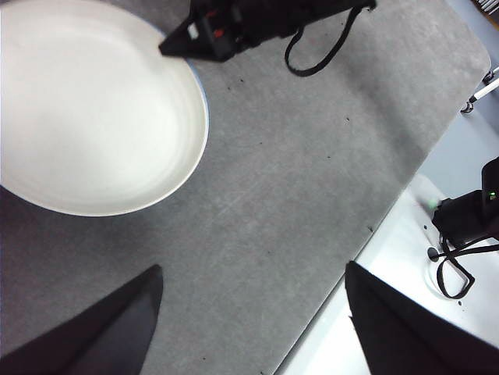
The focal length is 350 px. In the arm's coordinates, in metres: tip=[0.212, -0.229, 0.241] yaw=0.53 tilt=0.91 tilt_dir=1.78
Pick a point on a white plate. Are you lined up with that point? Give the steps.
White plate: pixel (104, 116)
Spot straight below the gripper: (159, 334)
Gap right in the picture ≈ -0.077 m
Gap up in the picture ≈ 0.176 m
Picture right, in the arm's axes = (cos(yaw), sin(yaw)) = (cos(0.53), sin(0.53)) = (0.863, 0.506)
Picture up, in the arm's axes = (-sin(yaw), cos(yaw)) = (-0.506, 0.863)
Move = gap right × picture right + gap up × picture up = -0.077 × (0.863, 0.506) + 0.176 × (-0.506, 0.863) = (-0.156, 0.113) m
Goal = tip + move = (0.212, -0.229) + (-0.156, 0.113) = (0.056, -0.116) m
Distance to move = √((-0.156)² + 0.113²) = 0.193 m
Lined up (within 0.02 m)? 0.193 ≥ 0.02, so no
